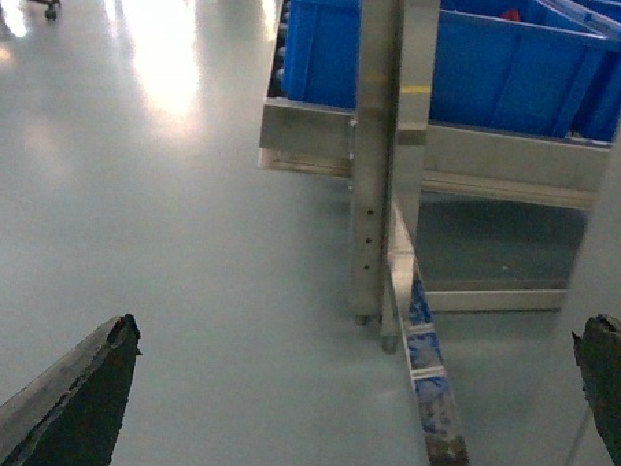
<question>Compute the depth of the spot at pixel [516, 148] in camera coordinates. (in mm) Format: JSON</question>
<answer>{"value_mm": 801}</answer>
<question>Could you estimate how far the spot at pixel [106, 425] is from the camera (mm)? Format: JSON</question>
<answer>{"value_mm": 89}</answer>
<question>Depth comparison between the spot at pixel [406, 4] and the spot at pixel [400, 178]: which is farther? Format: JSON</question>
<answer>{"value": "spot at pixel [400, 178]"}</answer>
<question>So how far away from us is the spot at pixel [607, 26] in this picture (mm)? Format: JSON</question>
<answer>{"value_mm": 796}</answer>
